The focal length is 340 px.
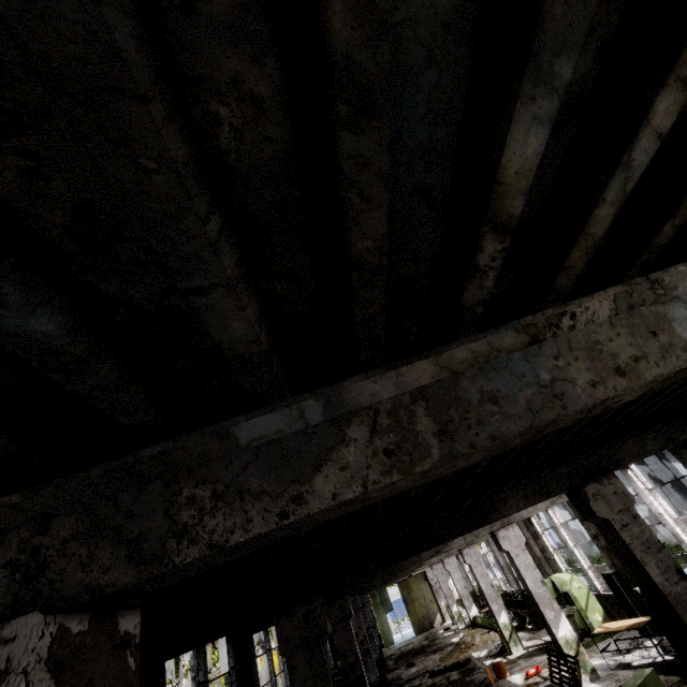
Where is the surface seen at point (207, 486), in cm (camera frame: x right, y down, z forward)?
(-52, 55, 132)

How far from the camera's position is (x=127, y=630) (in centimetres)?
141

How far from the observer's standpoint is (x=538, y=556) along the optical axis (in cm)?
1584

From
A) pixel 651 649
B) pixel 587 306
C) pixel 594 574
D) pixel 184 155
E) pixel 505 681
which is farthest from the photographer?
pixel 594 574

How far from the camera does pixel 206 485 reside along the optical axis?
132 centimetres

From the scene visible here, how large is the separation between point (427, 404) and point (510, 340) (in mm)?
464

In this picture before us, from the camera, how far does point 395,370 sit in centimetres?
142

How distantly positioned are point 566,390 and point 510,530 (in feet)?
40.8

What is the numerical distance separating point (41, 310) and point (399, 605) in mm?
57125

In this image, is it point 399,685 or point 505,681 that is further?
point 399,685

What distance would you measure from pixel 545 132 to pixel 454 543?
42.7ft

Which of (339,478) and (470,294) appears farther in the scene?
(470,294)

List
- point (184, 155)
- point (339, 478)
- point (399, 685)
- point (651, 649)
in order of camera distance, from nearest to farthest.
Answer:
point (184, 155), point (339, 478), point (651, 649), point (399, 685)

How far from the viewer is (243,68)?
0.82m

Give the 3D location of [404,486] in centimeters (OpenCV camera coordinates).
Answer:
(26, 62, 149)

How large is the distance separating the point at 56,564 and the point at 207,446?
2.13ft

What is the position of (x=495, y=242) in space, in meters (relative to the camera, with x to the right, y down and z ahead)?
(0.59, -0.39, 1.33)

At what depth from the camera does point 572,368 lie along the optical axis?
1.50 m

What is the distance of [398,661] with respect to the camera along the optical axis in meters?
21.8

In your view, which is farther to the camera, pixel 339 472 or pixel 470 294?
pixel 470 294

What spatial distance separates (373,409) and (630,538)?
7.42 m

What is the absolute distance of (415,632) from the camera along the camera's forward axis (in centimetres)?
2872

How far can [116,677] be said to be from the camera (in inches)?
50.3
